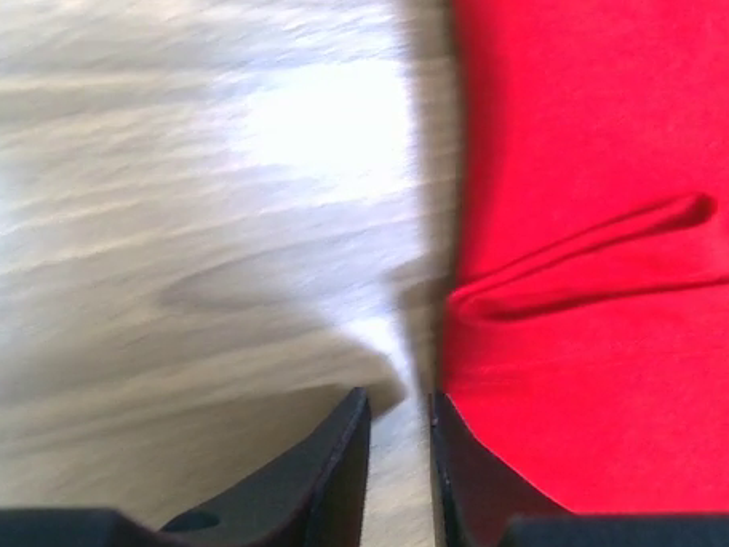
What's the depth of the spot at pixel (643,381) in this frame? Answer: Roughly 6.8 inches
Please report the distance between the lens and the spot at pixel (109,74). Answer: Roughly 4.8 inches
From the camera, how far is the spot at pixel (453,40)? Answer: Roughly 5.8 inches
